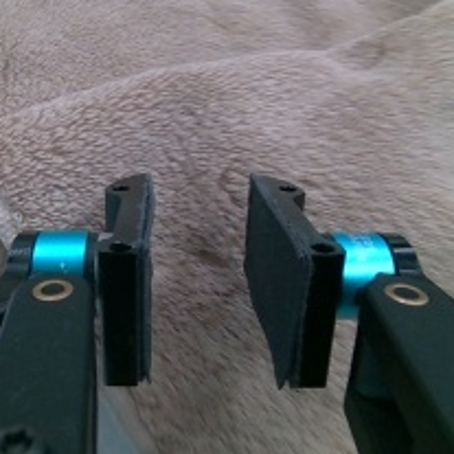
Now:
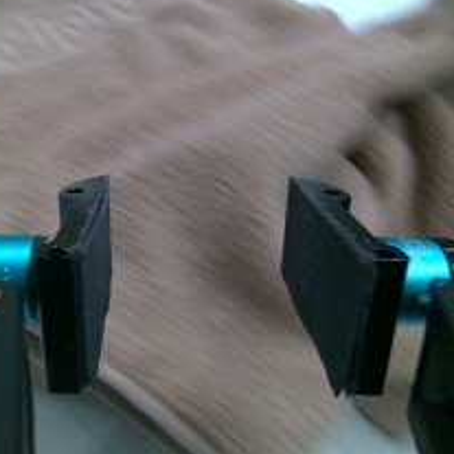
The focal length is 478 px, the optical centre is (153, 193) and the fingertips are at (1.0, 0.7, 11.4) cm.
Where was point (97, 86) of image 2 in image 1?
[158, 1]
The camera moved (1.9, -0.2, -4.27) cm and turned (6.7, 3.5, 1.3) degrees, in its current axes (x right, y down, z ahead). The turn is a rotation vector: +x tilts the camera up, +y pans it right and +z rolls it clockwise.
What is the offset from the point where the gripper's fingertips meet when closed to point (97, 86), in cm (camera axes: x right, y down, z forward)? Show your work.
Same point in image 1: (158, 1)
Lens distortion: small
Without the rotation = (158, 1) rotated by (-6.7, -3.5, -1.3) degrees = (126, 63)
Parallax in x = 126 - 97 = 29 px
Pixels from centre = 126 - 153 = -27 px
Depth = (focal length * move right - pixels from centre * move ahead) / parallax = (478 * 1.9 - (-27) * (-4.27)) / 29 = (908.2 - 115.29) / 29 = 792.91 / 29 = 27.3 cm
Right of the camera = (x - centre x) * depth / focal length = (97 - 153) * 27.3 / 478 = -3.2 cm
Down from the camera = (y - centre y) * depth / focal length = (86 - 193) * 27.3 / 478 = -6.1 cm
From the fingertips = (right, down, depth) - fingertips = (-3.2, -6.1, 27.3) - (1.0, 0.7, 11.4) = (-4.2, -6.8, 15.9) cm
Between the fingers? no
